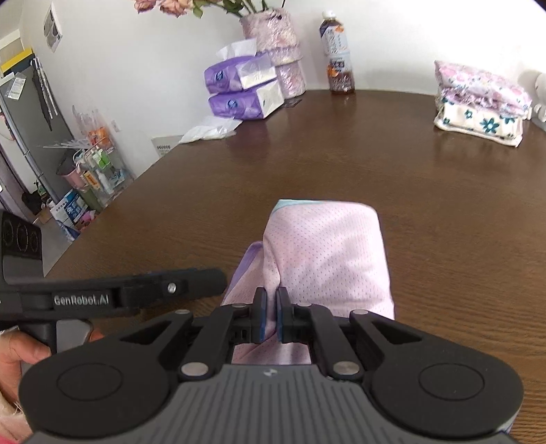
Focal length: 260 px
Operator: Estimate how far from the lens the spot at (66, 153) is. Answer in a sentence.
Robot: The distance from the camera to the spot at (66, 153) is 67.6 inches.
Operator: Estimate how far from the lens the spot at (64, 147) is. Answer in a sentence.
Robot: The distance from the camera to the spot at (64, 147) is 58.8 inches.
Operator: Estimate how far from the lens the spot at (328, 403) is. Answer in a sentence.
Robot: The distance from the camera to the spot at (328, 403) is 1.7 inches.
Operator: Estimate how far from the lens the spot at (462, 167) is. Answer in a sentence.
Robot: The distance from the camera to the spot at (462, 167) is 10.6 inches.
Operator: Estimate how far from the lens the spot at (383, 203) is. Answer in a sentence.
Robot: The distance from the camera to the spot at (383, 203) is 10.2 inches.
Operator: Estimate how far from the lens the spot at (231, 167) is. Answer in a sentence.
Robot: The distance from the camera to the spot at (231, 167) is 15.7 inches.
